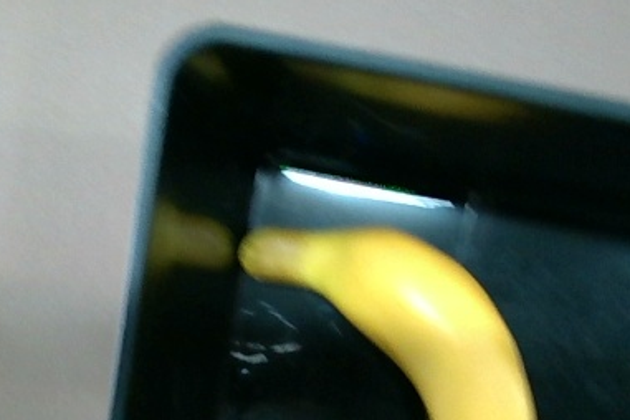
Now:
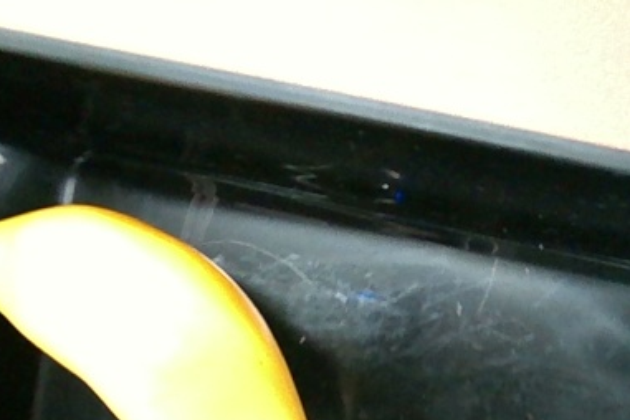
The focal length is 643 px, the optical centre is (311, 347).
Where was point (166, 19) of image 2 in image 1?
hidden
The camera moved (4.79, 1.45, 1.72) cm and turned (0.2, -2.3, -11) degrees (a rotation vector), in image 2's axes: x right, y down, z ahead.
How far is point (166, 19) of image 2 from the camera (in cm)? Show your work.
Same point in image 1: hidden, so can't triangulate
Estimated depth ≈ 21.2 cm
